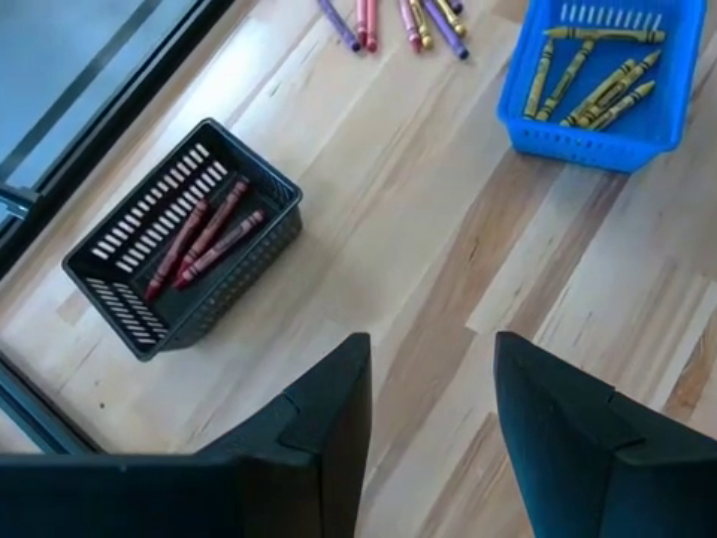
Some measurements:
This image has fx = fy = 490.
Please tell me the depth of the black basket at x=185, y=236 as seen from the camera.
0.398 m
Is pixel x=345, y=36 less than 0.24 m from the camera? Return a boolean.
False
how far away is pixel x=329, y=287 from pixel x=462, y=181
0.130 m
